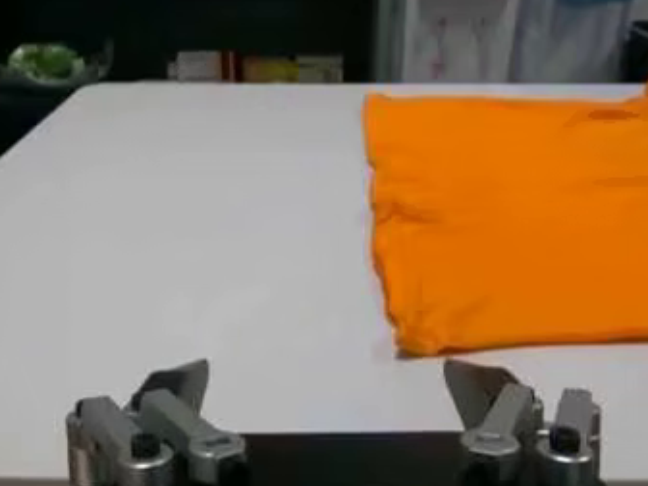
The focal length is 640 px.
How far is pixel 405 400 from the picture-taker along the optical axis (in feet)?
0.997

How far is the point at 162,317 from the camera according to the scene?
1.177ft

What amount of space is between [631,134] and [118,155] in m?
0.489

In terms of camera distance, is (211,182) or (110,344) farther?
(211,182)

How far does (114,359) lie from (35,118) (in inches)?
75.17

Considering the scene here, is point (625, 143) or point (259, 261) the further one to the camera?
point (625, 143)

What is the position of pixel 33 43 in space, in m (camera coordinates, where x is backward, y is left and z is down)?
(-2.011, 0.951, -0.652)

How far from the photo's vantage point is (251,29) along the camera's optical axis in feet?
6.579

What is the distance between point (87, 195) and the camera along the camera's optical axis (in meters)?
0.493

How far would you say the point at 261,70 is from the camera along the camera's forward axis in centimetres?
198.2

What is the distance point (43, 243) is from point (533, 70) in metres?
1.974

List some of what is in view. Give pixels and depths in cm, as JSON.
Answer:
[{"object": "T-shirt", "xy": [625, 209], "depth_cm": 47.6}]

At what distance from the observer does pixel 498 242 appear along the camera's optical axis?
42.9 cm

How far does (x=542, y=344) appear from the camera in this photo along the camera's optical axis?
33.9 cm

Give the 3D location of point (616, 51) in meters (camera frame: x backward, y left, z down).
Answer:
(-2.063, -0.948, -0.624)

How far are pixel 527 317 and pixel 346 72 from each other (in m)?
1.795

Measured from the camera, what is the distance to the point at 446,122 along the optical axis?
0.625 meters

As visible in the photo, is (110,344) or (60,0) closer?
(110,344)
